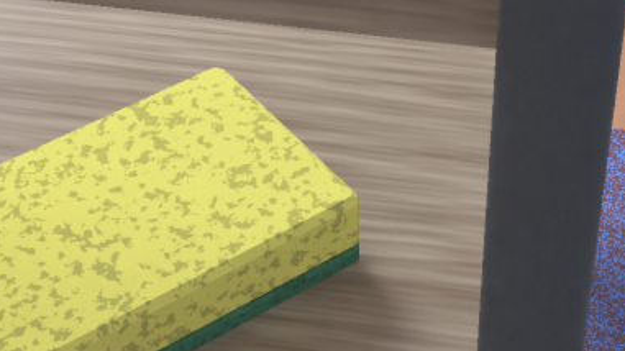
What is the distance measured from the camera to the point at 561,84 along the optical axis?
0.236 m

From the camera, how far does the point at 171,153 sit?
17.74 inches

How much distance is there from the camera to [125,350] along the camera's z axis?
1.359 ft

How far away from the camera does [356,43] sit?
1.711 ft
